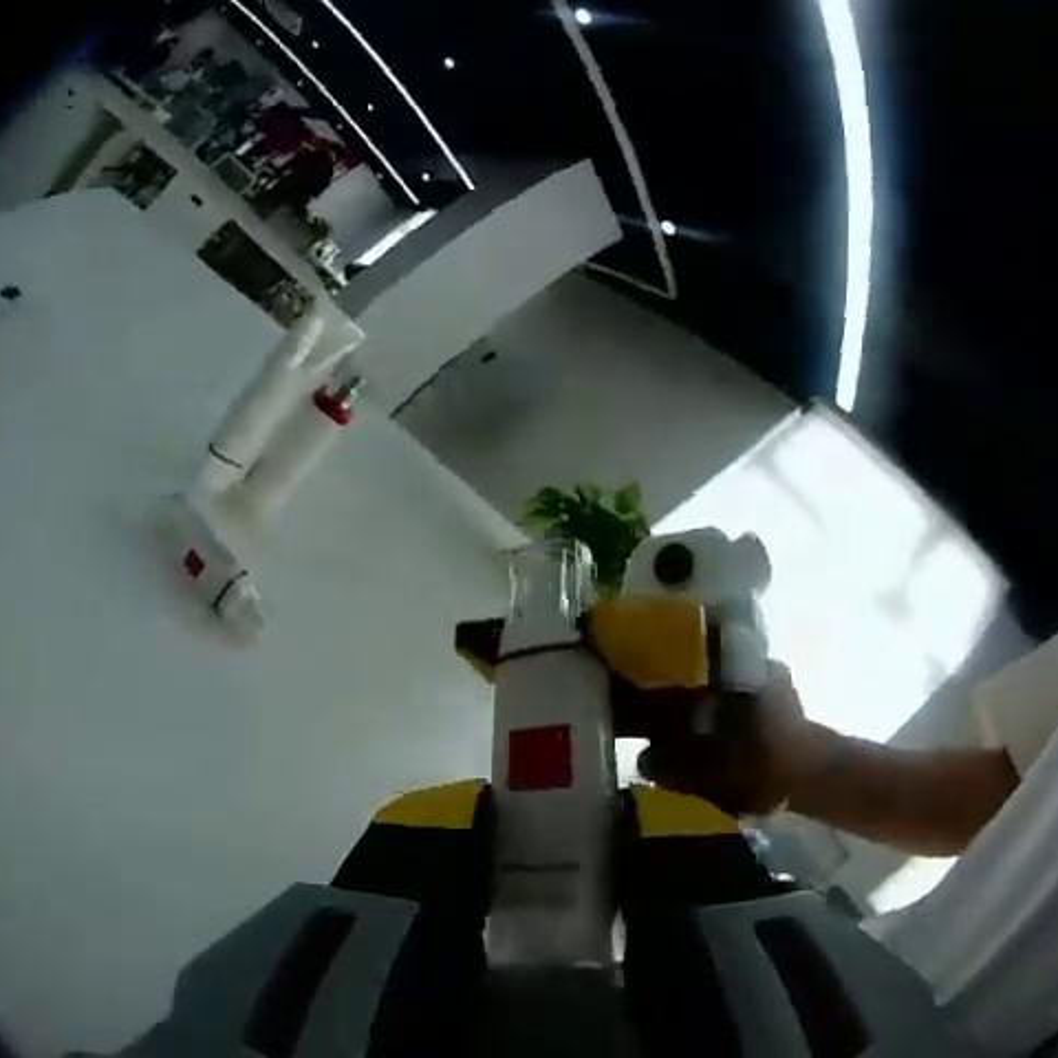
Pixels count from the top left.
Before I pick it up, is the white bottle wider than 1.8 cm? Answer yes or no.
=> yes
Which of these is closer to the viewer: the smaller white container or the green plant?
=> smaller white container
